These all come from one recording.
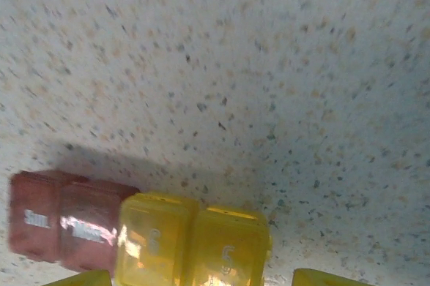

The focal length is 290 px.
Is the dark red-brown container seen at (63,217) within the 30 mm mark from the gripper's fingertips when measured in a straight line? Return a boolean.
False
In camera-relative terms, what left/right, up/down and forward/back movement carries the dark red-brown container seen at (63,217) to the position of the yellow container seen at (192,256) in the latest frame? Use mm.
Right by 56 mm; down by 12 mm; back by 15 mm
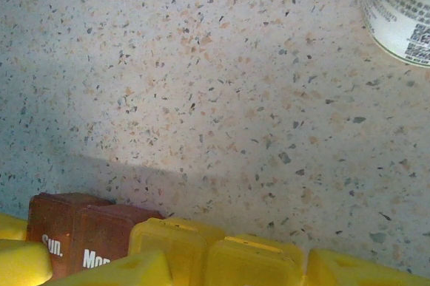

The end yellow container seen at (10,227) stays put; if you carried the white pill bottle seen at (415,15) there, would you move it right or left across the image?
Left
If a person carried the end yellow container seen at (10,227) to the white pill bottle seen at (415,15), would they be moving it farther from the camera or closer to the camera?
Closer
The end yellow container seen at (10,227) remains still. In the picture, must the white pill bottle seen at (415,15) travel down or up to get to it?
Down
